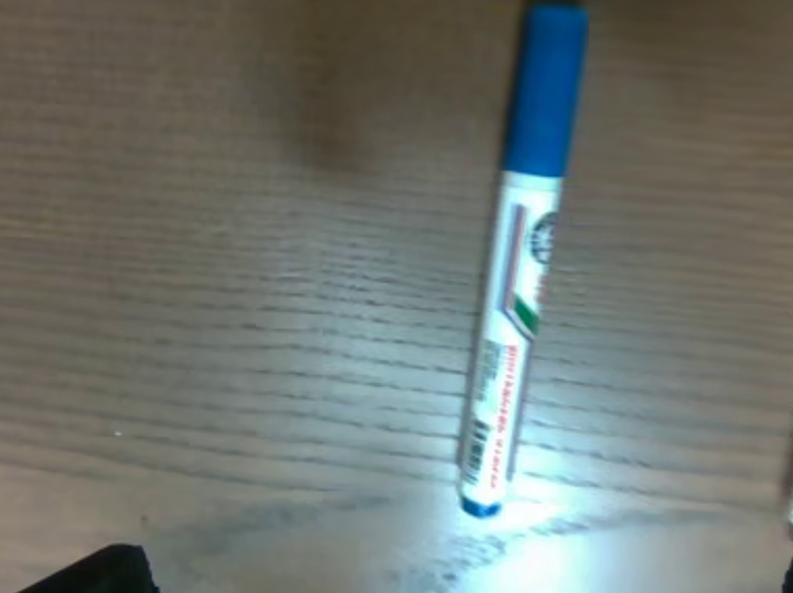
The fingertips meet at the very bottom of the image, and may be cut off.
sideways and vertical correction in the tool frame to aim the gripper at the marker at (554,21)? 2.3 centimeters to the right, 7.1 centimeters up.
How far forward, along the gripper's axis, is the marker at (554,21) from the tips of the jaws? 10.5 centimeters.
